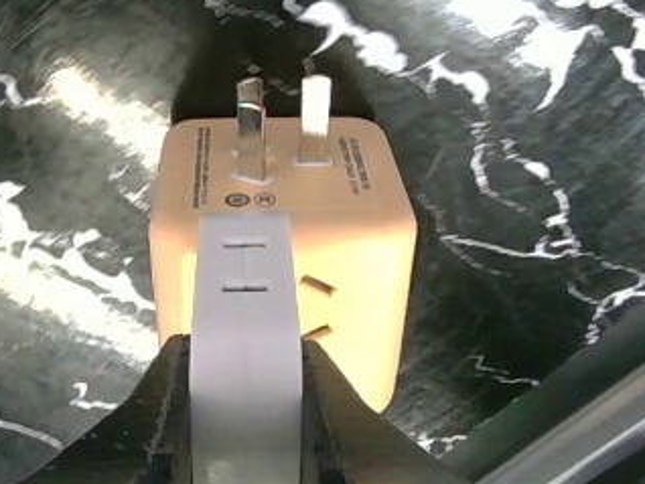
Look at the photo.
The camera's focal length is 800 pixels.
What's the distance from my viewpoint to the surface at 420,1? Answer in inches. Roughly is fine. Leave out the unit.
8
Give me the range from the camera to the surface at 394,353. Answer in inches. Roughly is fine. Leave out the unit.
7
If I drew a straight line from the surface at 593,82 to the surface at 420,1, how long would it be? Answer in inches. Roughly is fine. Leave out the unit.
2
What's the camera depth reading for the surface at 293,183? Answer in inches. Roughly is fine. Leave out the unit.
7
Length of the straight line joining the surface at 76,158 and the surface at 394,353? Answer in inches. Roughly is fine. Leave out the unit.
4
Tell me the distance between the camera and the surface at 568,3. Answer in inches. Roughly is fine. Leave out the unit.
8
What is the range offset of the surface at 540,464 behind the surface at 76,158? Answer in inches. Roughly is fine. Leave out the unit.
4
